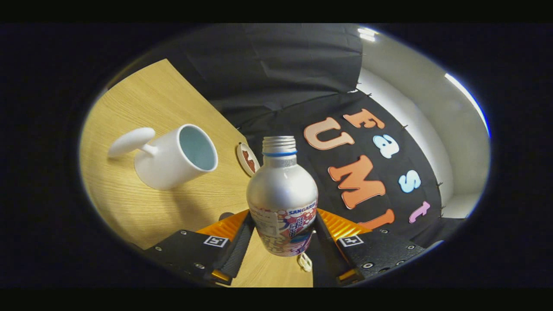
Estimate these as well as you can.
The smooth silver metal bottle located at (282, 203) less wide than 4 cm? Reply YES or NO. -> NO
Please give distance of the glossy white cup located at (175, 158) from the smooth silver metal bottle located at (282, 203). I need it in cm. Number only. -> 11.9
